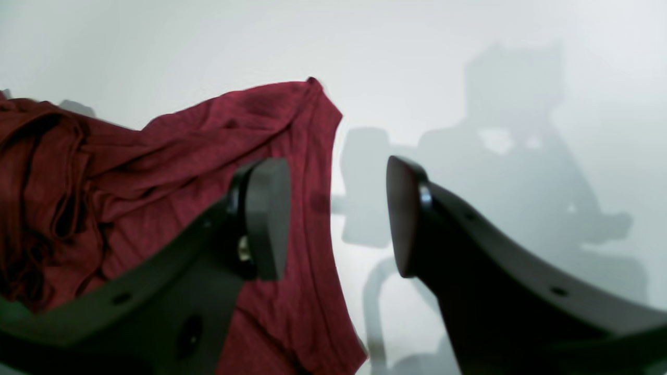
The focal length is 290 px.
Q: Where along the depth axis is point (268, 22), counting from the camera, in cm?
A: 22.3 cm
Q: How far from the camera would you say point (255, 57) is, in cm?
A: 22.4 cm
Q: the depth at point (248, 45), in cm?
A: 22.5 cm
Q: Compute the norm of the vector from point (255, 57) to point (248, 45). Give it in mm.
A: 12 mm
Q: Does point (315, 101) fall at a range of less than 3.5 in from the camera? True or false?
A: false
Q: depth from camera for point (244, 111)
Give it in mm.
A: 220 mm
